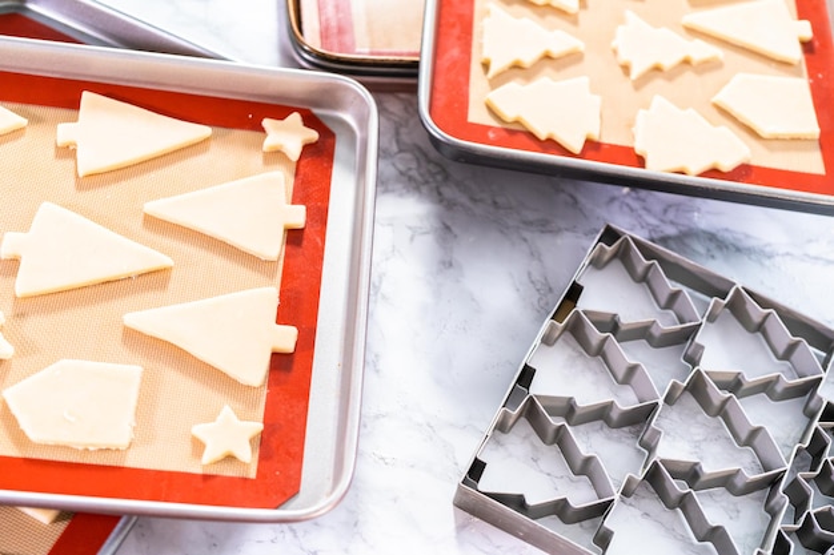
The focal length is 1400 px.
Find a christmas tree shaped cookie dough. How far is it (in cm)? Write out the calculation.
Location: (223, 332)
Edge pixels: (124, 318), (295, 341)
Apparent size = √((295 − 124)² + (341 − 318)²) = 173 px
True size ≈ 10.1 cm
Distance = focal length × true size ÷ apparent size = 1400 × 10.1 ÷ 173 = 81.7 cm
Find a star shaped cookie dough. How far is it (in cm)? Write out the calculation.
Location: (227, 437)
Edge pixels: (195, 437), (263, 429)
Apparent size = √((263 − 195)² + (437 − 429)²) = 68 px
True size ≈ 3.9 cm
Distance = focal length × true size ÷ apparent size = 1400 × 3.9 ÷ 68 = 80.3 cm
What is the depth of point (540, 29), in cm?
95.0
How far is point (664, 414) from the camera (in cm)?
89.5
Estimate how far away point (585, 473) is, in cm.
86.1
